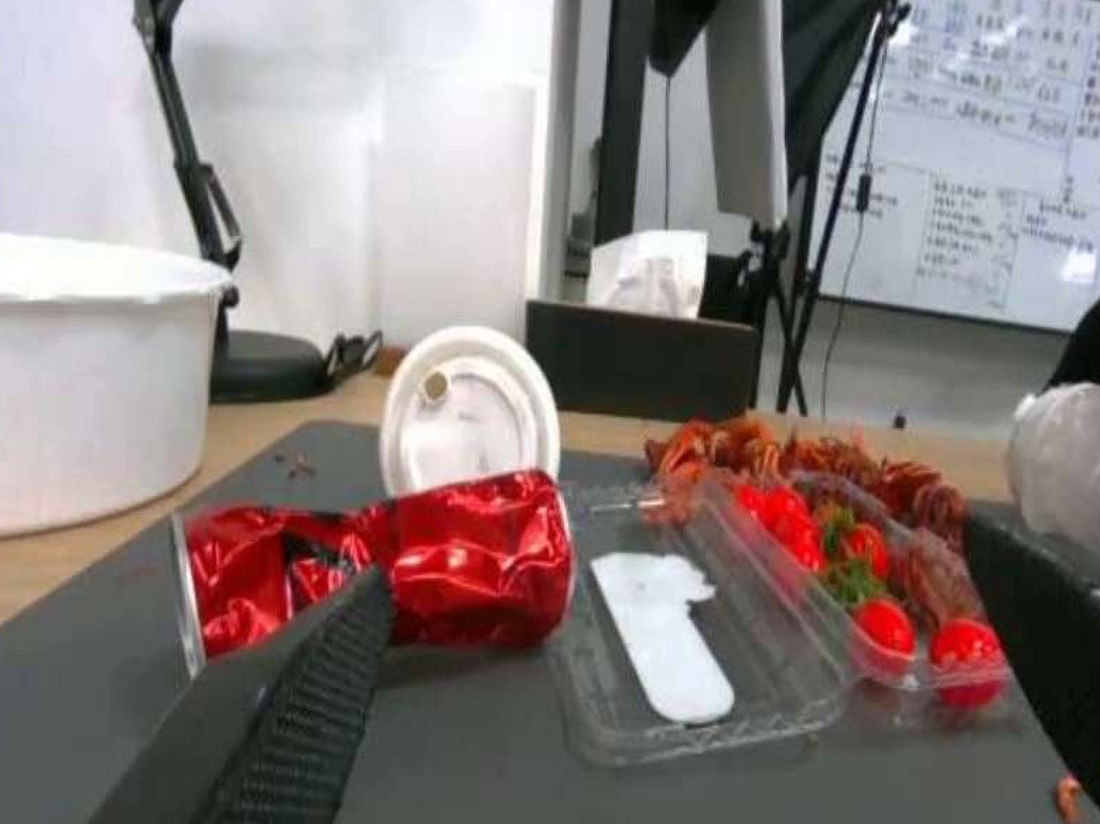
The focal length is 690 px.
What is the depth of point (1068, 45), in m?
2.333
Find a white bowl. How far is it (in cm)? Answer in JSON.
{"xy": [75, 345], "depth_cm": 30.7}
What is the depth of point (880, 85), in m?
2.351
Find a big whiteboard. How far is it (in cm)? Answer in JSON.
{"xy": [1046, 130], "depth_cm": 238.9}
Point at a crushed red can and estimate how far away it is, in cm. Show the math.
Pixel: (471, 554)
Edge pixels: (194, 598), (572, 551)
Size in the image = √((572 - 194)² + (598 - 551)²) = 381 px
Physical size ≈ 12.5 cm
Depth = focal length · physical size / size in the image = 690 · 12.5 / 381 = 22.6 cm
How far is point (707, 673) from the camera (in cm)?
27.5
